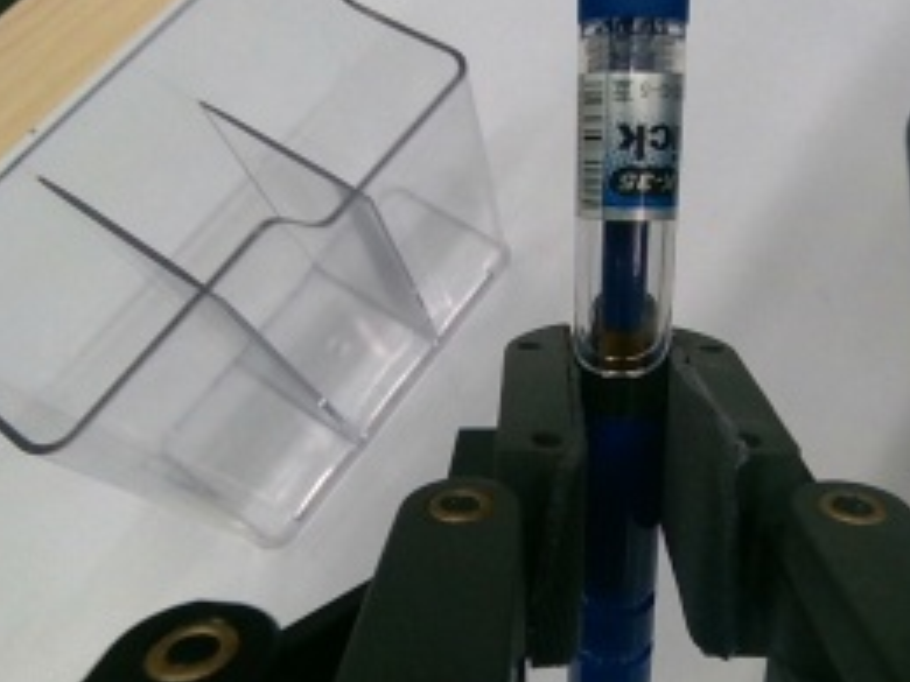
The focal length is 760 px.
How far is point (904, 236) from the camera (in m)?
0.255
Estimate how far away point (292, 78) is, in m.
0.210
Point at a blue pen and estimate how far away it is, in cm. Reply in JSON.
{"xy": [607, 323], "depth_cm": 10.0}
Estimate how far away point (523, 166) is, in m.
0.277
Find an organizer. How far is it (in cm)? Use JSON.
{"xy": [152, 365], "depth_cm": 14.6}
